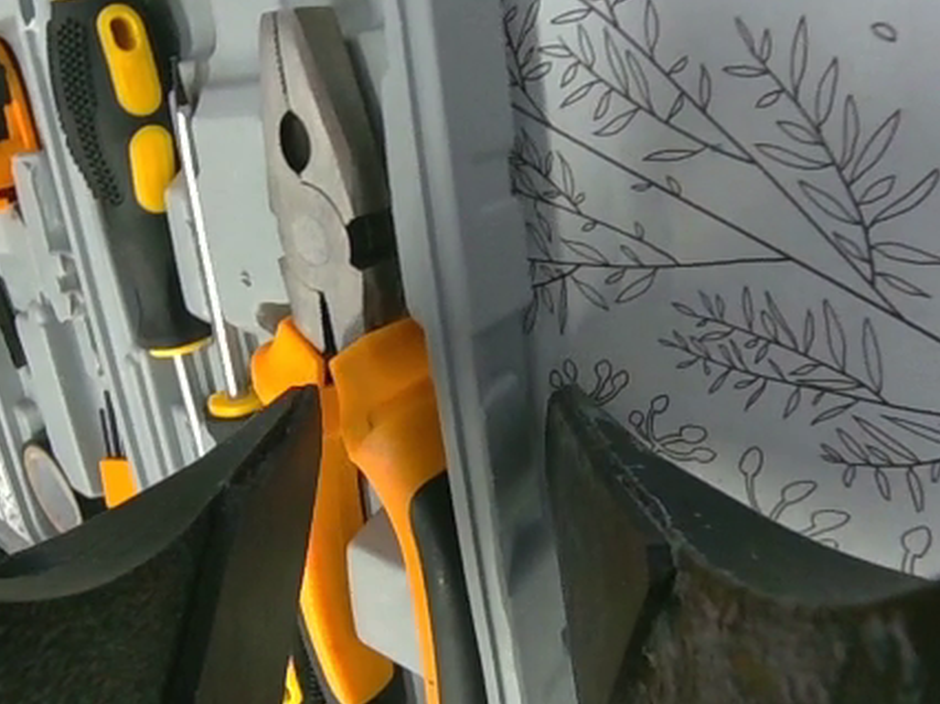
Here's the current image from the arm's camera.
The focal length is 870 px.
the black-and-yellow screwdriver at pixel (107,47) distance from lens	17.9 cm.
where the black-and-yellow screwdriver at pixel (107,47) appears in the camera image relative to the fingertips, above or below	Above.
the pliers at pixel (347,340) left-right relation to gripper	Left.
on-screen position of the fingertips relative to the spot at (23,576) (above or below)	Above.
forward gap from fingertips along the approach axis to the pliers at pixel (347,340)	0.9 cm.
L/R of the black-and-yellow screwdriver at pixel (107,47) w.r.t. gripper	Left.
